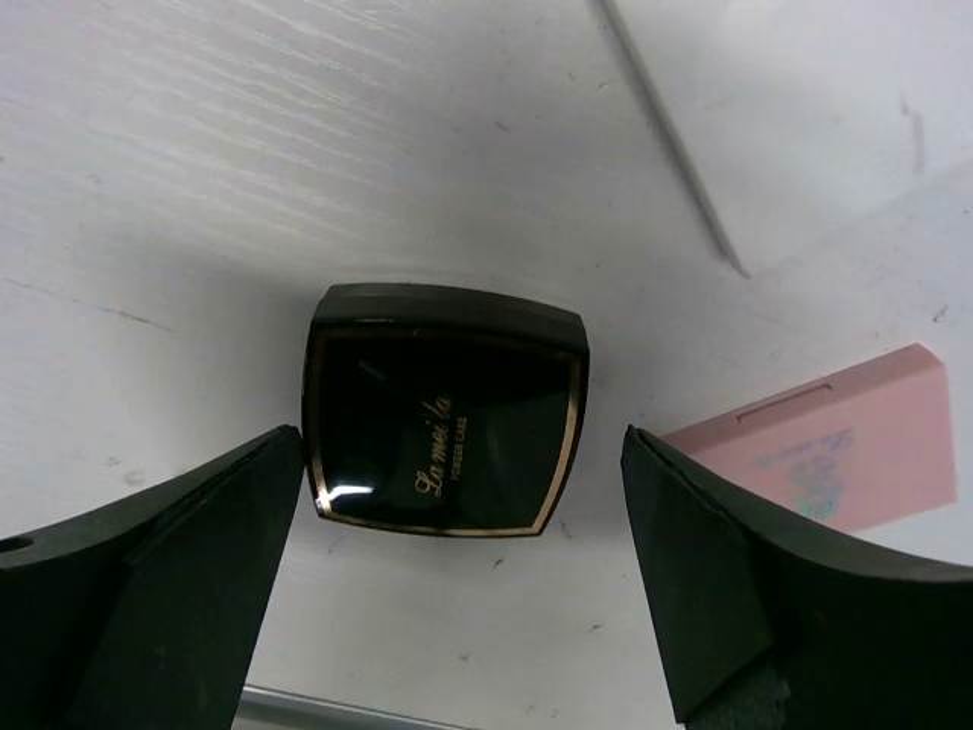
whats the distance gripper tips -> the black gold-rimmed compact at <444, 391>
~1.9 centimeters.
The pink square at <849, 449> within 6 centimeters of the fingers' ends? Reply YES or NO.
NO.
